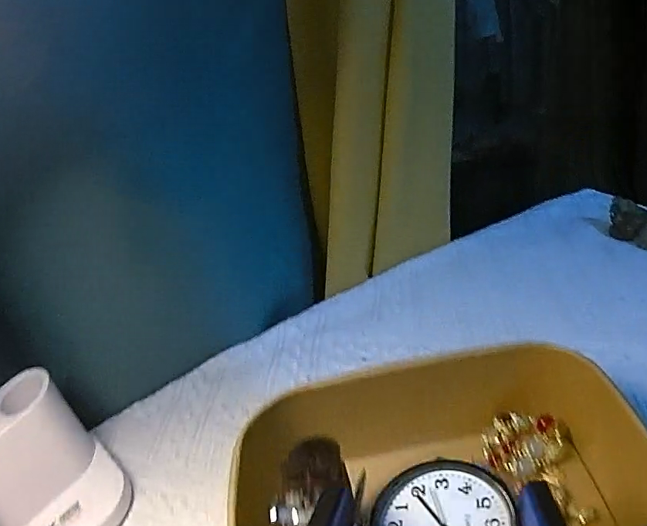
Question: For the surface at (351, 280) and the yellow tray located at (639, 456), whose distance to the camera is larger?
A: the surface at (351, 280)
B: the yellow tray located at (639, 456)
Answer: A

Question: How far off is the surface at (108, 295) from whoever took this picture?
A: 8.9 centimetres
B: 20.0 centimetres
C: 30.0 centimetres
D: 13.3 centimetres
Answer: C

Question: Tell me how far into the scene the surface at (74, 444) sits, measured from the camera.
A: 6.1 centimetres
B: 25.7 centimetres
C: 15.9 centimetres
D: 9.8 centimetres
Answer: B

Question: Estimate how far the surface at (433, 296) lies from the yellow tray located at (639, 456) in the physical scene.
A: 33.1 centimetres
B: 46.6 centimetres
C: 23.5 centimetres
Answer: C

Question: Answer this for the image: the surface at (70, 166) closer to the camera than the surface at (433, 296)?
A: Yes
B: No
Answer: A

